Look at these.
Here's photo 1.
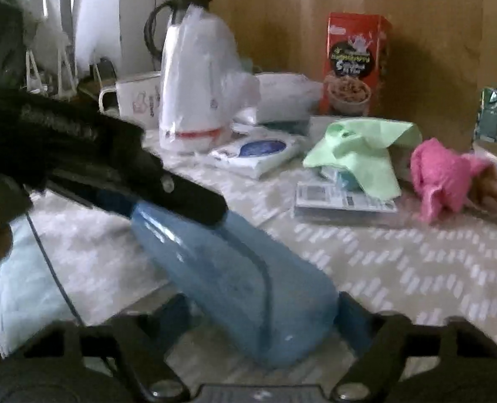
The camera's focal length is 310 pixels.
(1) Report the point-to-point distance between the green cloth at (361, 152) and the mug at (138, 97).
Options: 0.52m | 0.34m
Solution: 0.34m
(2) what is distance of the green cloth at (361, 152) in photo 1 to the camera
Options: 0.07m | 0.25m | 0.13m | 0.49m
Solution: 0.25m
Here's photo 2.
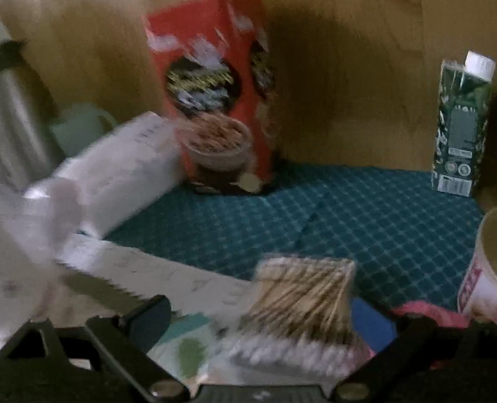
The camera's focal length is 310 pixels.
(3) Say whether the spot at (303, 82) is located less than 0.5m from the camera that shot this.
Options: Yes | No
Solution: Yes
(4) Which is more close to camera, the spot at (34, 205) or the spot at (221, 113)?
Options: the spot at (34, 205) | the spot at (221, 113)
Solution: the spot at (34, 205)
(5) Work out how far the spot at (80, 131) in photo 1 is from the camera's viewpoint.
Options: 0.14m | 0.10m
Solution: 0.10m
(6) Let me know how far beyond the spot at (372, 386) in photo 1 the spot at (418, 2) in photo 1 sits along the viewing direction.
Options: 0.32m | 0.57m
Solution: 0.32m
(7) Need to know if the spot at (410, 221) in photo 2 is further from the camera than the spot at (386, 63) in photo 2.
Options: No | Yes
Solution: No
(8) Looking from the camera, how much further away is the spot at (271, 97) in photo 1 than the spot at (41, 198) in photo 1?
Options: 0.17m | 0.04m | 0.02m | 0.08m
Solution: 0.17m
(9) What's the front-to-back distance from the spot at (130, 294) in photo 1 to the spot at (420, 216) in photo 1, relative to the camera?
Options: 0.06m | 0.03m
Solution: 0.06m
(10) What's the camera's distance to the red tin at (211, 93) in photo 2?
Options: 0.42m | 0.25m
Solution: 0.25m
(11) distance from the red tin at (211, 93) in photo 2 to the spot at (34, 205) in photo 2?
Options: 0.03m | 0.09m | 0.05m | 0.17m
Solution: 0.17m
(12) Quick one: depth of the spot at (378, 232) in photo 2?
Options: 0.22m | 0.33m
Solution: 0.22m
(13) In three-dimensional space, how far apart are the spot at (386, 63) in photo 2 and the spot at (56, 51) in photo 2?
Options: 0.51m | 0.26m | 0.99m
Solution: 0.51m
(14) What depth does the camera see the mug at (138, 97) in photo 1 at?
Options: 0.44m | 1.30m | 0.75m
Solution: 0.44m
